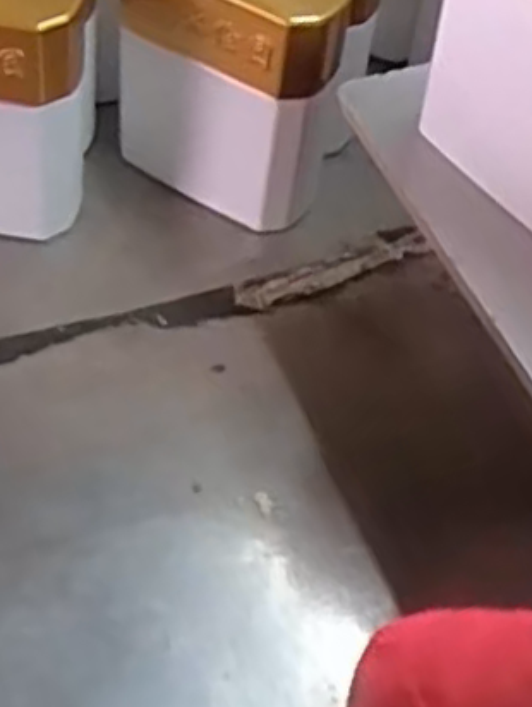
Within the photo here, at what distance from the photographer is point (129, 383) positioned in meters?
0.477

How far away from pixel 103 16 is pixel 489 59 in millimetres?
260

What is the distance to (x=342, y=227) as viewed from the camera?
1.777ft

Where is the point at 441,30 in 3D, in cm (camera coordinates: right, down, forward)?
(6.4, -11.7, 36.8)

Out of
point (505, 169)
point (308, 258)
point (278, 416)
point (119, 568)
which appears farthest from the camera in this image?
point (308, 258)

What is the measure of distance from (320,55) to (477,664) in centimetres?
26.7

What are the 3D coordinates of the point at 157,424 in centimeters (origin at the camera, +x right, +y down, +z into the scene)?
(-4.8, 3.1, 46.3)

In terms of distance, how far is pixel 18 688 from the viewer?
1.263 ft

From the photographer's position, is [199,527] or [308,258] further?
[308,258]

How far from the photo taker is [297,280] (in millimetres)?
521

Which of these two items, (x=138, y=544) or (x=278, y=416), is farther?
(x=278, y=416)

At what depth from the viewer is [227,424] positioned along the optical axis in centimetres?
46.5

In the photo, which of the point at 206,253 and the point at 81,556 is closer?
the point at 81,556

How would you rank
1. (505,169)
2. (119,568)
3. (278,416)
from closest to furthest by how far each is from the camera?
(505,169) < (119,568) < (278,416)

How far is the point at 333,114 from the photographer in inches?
21.80

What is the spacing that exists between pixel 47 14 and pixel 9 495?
20.2cm

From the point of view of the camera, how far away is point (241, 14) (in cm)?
44.6

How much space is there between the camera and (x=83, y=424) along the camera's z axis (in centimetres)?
46.0

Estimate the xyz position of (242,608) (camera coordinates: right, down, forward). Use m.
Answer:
(-0.009, 0.098, 0.415)

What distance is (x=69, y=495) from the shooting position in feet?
1.423

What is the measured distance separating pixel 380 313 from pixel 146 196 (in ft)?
0.455

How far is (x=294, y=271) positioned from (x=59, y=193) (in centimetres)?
12.5

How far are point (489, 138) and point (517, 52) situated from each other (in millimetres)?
37
